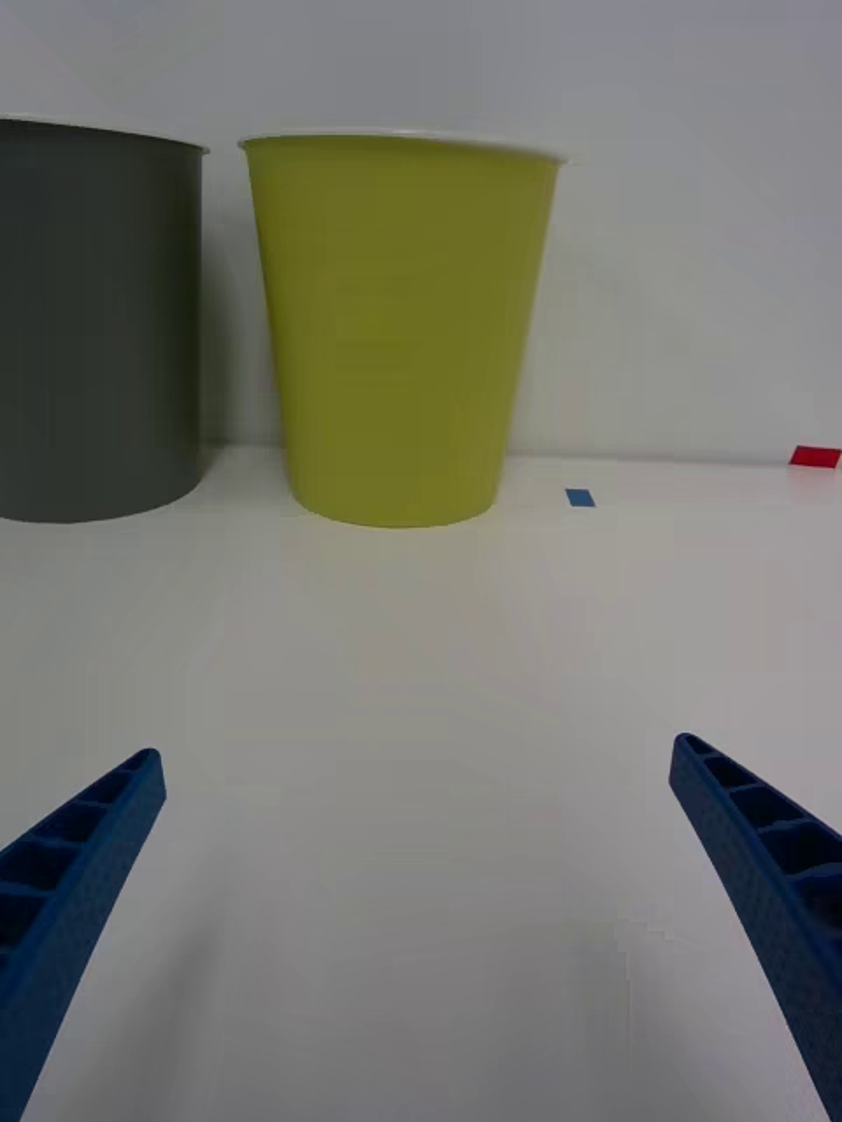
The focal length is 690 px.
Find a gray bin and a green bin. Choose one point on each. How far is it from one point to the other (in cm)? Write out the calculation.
Gray bin: at (97, 323), depth ≈ 40.2 cm
Green bin: at (399, 333), depth ≈ 40.5 cm
Gap in the image plane ≈ 17.8 cm
Depth gap = 40.5 - 40.2 = 0.3 cm
Total distance = √(gap in the image plane² + depth gap²) = √(17.8² + 0.3²) = 17.8 cm
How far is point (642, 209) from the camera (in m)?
0.534
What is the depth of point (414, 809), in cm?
24.3
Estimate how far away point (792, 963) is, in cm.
9.3
